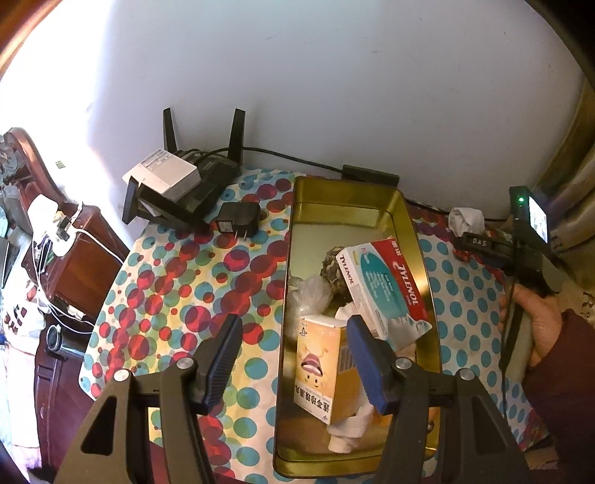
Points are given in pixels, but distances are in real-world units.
Question: Distance, pixel (288, 415) to pixel (205, 206)?
Answer: ~28.5 cm

Question: Distance, pixel (308, 168) to pixel (254, 318)?
Answer: ~26.4 cm

Question: Distance, pixel (264, 158) to pixel (395, 237)?
Answer: ~25.5 cm

Question: Pixel (288, 415) is less than 30 cm from camera, true?
Answer: yep

Question: How far away from the viewer does pixel (308, 168) sit?
Answer: ~37.3 cm

